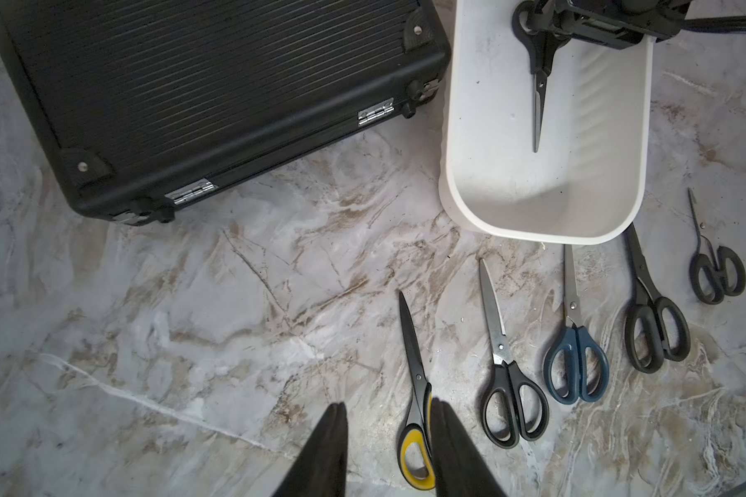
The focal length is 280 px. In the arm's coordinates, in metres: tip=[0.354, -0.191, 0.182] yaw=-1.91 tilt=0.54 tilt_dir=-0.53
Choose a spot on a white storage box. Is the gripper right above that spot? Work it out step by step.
White storage box: pixel (565, 194)
Where the gripper would land: (371, 324)
Offset right in the image ~ 0.195 m
Offset up in the image ~ 0.118 m
Image right, in the arm's axes = (cos(yaw), sin(yaw)) = (cos(-1.91), sin(-1.91)) = (-0.333, -0.943)
Image up, in the arm's axes = (-sin(yaw), cos(yaw)) = (0.943, -0.333)
Move = offset right * image right + offset up * image up = 0.195 * (-0.333, -0.943) + 0.118 * (0.943, -0.333) = (0.046, -0.223) m
New position = tip + move = (0.354, -0.191) + (0.046, -0.223) = (0.400, -0.414) m
Length of the move = sqrt(0.046**2 + (-0.223)**2) = 0.228 m
Lined up (within 0.02 m)? 0.228 >= 0.02, so no
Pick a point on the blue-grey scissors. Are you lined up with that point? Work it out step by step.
Blue-grey scissors: pixel (573, 340)
Where the gripper would land: (371, 324)
Offset right in the image ~ 0.195 m
Offset up in the image ~ -0.018 m
Image right, in the arm's axes = (cos(yaw), sin(yaw)) = (cos(-1.91), sin(-1.91)) = (-0.333, -0.943)
Image up, in the arm's axes = (-sin(yaw), cos(yaw)) = (0.943, -0.333)
Move = offset right * image right + offset up * image up = 0.195 * (-0.333, -0.943) + (-0.018) * (0.943, -0.333) = (-0.082, -0.178) m
New position = tip + move = (0.354, -0.191) + (-0.082, -0.178) = (0.272, -0.369) m
Length of the move = sqrt((-0.082)**2 + (-0.178)**2) = 0.196 m
Lined up (within 0.02 m)? 0.196 >= 0.02, so no
